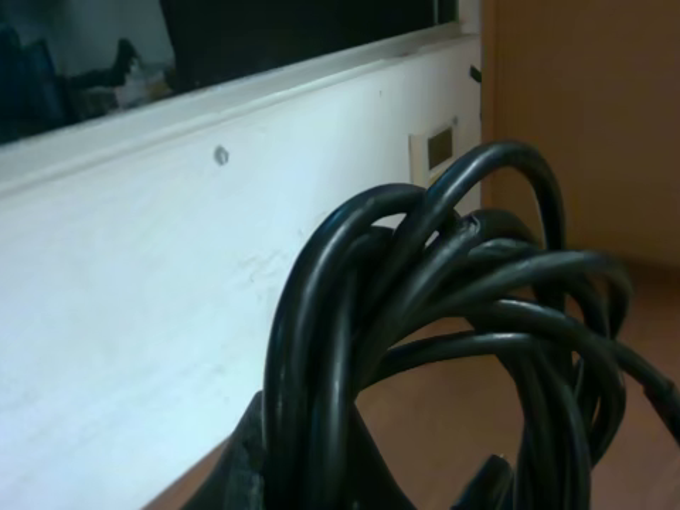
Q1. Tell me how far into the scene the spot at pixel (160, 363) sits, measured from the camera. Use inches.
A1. About 18.4 in

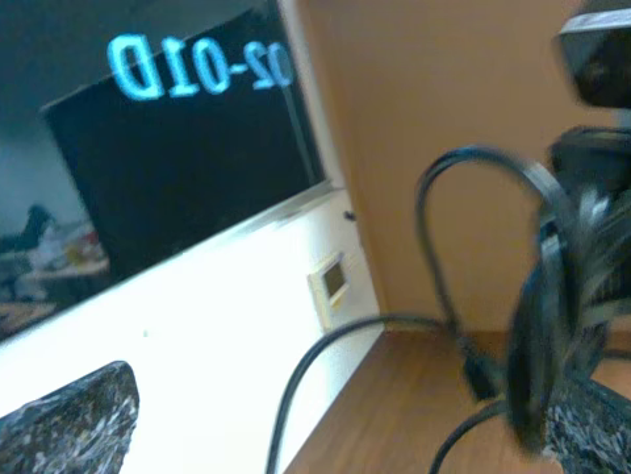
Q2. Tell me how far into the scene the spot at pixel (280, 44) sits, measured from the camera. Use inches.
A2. About 36.0 in

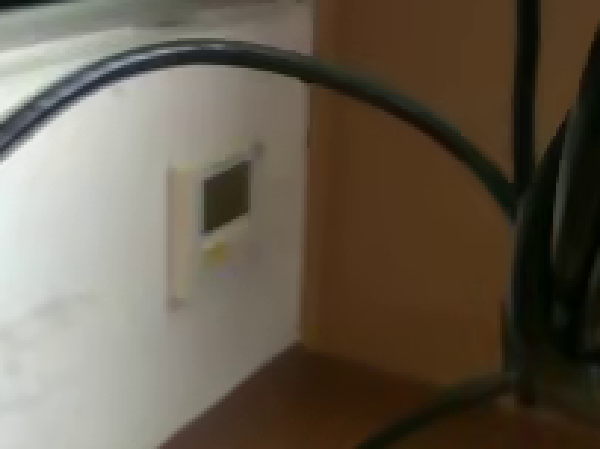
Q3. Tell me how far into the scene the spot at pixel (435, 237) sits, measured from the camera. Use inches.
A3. About 37.7 in

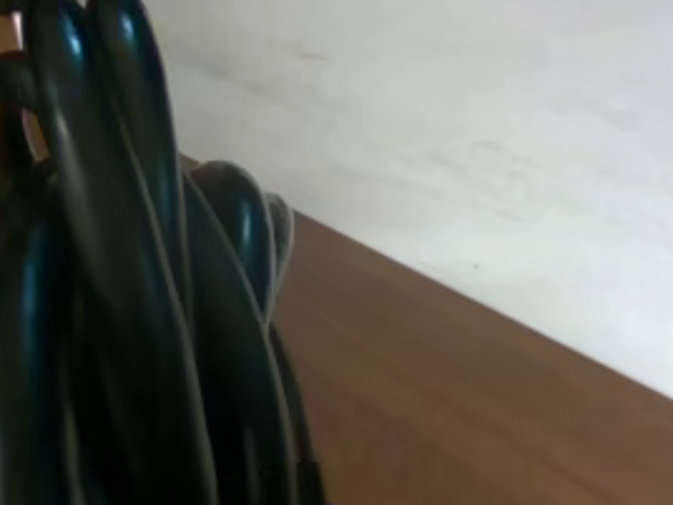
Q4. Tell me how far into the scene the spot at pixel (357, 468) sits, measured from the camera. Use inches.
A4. About 22.5 in

